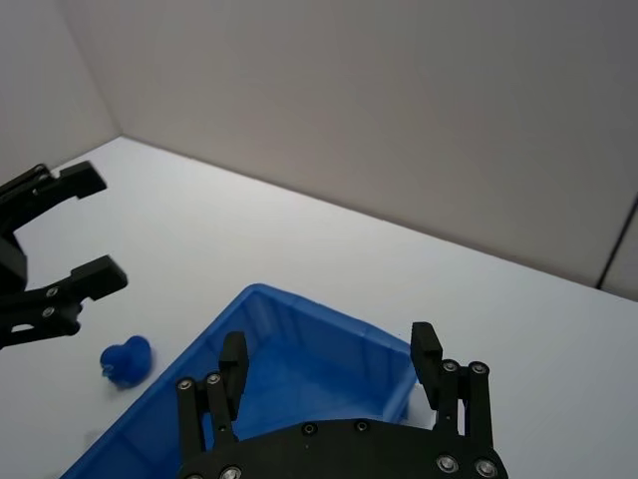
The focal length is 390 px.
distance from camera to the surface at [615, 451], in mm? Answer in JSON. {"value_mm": 293}
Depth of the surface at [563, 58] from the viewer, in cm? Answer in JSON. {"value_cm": 31.1}
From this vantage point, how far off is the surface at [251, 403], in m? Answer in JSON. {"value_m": 0.360}
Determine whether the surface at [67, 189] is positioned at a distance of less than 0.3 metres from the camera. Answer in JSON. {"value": true}
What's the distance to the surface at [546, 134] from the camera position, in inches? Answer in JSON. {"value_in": 13.8}
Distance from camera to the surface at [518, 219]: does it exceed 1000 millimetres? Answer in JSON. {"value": false}
